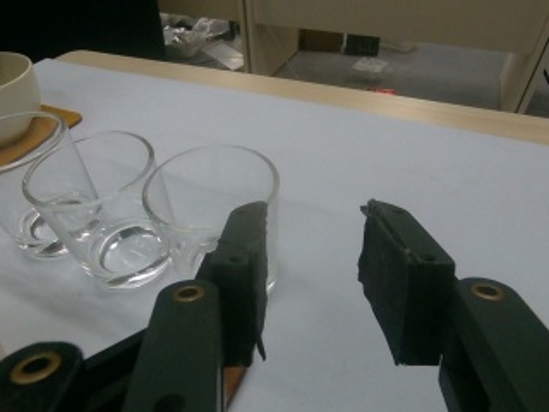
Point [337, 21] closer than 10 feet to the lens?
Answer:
Yes
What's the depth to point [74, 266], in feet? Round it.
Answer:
1 foot
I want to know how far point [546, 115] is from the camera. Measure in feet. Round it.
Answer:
5 feet
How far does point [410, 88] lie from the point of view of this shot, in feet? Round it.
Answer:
6 feet
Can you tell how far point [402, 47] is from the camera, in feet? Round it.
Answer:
8 feet
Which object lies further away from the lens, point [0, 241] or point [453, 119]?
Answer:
Point [453, 119]
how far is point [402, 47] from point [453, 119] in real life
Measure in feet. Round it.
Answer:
7 feet
